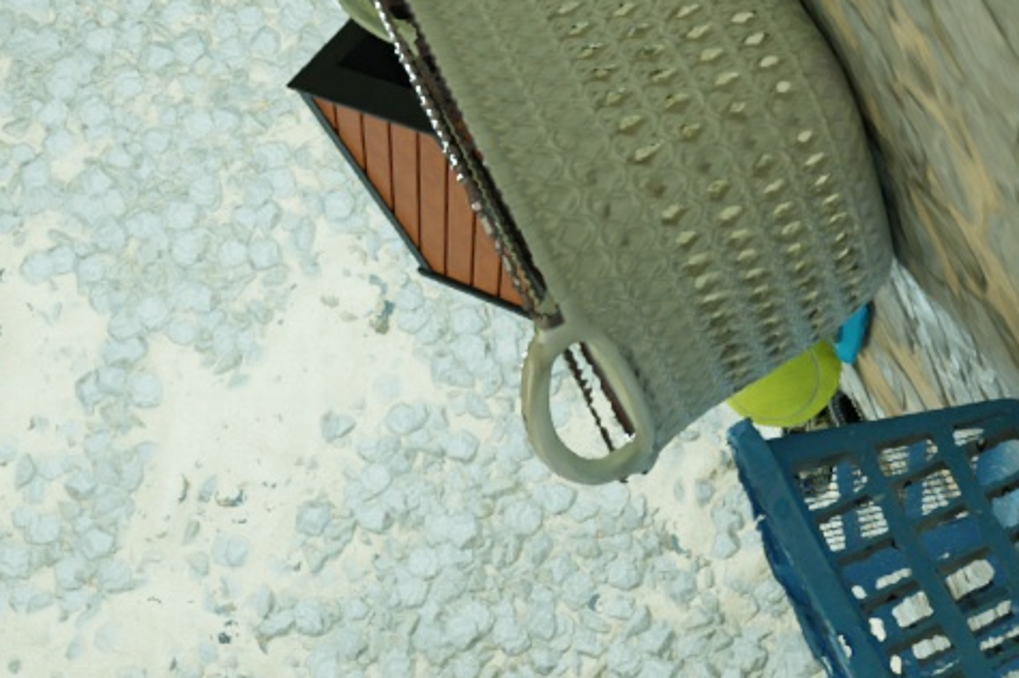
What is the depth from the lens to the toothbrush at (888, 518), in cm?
105.8
